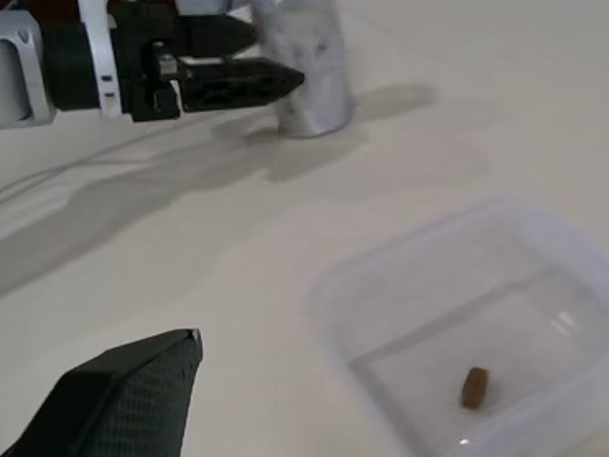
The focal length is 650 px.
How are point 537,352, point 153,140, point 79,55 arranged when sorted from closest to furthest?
point 537,352 < point 79,55 < point 153,140

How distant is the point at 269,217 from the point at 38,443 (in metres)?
0.34

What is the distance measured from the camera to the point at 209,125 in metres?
0.53

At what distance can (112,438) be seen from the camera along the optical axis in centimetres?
7.0

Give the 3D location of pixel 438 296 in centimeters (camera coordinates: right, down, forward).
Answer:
(6.4, 3.2, 30.8)

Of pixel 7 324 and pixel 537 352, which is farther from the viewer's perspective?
pixel 7 324

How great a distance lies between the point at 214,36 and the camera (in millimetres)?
415

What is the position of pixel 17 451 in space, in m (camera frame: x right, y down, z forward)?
(-0.029, 0.022, 0.067)

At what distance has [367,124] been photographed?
1.562 ft

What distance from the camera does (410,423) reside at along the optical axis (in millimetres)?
250

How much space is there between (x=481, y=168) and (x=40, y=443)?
36.2 centimetres

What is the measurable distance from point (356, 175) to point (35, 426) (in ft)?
1.19

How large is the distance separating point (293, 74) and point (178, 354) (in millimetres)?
347

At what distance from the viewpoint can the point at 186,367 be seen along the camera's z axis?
9.9cm

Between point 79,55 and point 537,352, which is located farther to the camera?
point 79,55

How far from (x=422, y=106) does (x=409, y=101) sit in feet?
0.04

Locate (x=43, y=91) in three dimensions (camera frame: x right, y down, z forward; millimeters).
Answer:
(-140, -73, 373)

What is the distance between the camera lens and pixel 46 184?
0.50 m

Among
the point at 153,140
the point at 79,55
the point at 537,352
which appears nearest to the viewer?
the point at 537,352

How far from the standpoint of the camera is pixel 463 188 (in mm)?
384

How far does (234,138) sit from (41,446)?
440mm

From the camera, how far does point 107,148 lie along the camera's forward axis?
52.7cm

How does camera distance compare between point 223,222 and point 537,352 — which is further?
point 223,222
